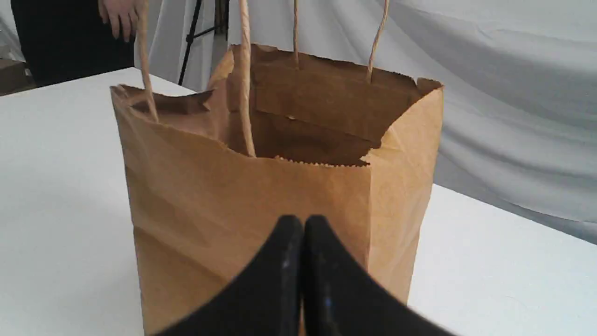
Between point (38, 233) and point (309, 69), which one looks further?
point (38, 233)

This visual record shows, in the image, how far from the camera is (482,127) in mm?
1146

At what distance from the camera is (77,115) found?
0.873 m

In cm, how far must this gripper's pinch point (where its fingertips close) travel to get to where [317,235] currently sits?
2.1

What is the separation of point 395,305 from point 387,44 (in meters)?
1.199

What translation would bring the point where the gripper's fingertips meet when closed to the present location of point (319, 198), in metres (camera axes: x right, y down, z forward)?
(0.008, -0.001, 0.097)

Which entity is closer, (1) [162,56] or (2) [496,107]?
(2) [496,107]

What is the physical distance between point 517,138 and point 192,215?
1.037 m

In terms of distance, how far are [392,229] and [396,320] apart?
0.196 meters

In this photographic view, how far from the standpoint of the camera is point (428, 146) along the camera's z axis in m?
0.298

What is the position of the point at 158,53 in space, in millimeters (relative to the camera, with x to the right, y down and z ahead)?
(-737, -461, 2177)

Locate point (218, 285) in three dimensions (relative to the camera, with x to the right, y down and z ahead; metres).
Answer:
(-0.060, 0.101, 0.303)

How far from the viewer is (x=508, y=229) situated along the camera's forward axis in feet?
2.005

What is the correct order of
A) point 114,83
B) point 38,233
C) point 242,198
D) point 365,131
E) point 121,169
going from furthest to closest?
1. point 114,83
2. point 121,169
3. point 38,233
4. point 365,131
5. point 242,198

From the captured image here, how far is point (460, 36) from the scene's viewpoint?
1076 millimetres

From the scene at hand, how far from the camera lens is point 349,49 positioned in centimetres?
134.5

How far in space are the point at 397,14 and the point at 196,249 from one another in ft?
3.301

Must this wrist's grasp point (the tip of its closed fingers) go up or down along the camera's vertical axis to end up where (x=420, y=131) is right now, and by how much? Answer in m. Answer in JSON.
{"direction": "up", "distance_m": 0.038}

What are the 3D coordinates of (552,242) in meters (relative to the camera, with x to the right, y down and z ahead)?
(0.344, 0.136, 0.591)

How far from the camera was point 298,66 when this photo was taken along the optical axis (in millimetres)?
390

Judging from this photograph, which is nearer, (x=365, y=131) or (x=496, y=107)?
(x=365, y=131)

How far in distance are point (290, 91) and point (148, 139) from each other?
0.169 m

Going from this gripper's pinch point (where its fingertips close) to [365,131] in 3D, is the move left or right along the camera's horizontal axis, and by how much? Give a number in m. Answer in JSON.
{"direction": "right", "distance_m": 0.055}

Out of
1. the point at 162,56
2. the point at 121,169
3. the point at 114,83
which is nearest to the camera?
the point at 121,169

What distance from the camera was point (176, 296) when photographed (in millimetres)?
346

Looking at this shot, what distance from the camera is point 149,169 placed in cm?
28.7

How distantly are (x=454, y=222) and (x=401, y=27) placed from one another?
693 millimetres
